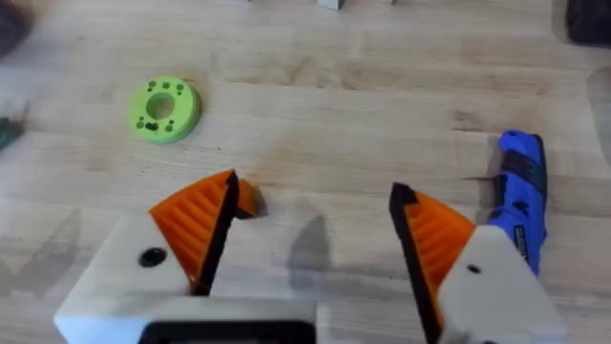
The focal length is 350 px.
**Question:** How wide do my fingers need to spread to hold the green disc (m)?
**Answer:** approx. 0.091 m

